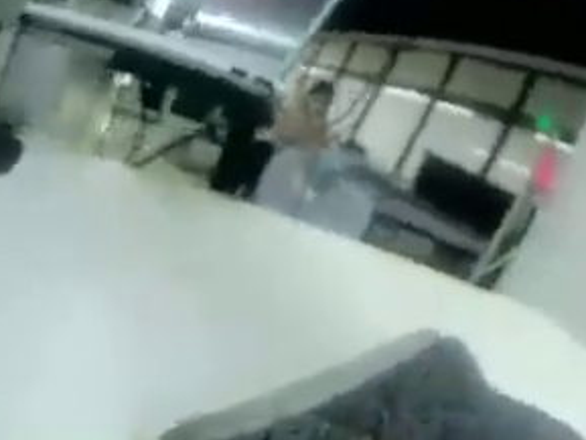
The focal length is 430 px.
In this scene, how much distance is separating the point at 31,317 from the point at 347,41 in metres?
6.134

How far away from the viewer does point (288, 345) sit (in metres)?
0.228

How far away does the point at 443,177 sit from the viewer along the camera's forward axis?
3642mm

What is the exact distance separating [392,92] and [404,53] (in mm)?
532

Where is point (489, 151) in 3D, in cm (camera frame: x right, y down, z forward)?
(178.7, -67.5, 363.4)

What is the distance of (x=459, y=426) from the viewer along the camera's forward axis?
0.155 m

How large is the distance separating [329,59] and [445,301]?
19.213 ft

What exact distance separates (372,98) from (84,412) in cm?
528.9

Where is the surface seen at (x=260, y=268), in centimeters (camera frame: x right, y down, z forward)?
(-2.4, 3.6, 31.8)

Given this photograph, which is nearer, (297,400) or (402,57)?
(297,400)

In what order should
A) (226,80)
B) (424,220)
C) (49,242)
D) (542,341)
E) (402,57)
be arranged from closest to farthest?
1. (49,242)
2. (226,80)
3. (542,341)
4. (424,220)
5. (402,57)

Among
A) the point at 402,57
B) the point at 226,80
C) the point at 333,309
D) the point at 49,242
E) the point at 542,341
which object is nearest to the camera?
the point at 49,242

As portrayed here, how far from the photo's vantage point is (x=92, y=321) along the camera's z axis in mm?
170

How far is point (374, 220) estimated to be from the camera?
2108mm

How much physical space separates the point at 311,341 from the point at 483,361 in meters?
0.197

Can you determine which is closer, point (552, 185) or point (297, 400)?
point (297, 400)

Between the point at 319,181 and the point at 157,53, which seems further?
the point at 319,181

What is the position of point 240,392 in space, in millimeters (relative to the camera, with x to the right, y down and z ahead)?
(-23, 73, 172)

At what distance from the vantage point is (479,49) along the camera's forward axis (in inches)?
153.20

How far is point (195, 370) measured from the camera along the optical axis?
0.173m

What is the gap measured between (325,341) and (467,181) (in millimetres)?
3489

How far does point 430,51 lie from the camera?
176.16 inches

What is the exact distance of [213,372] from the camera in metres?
0.177
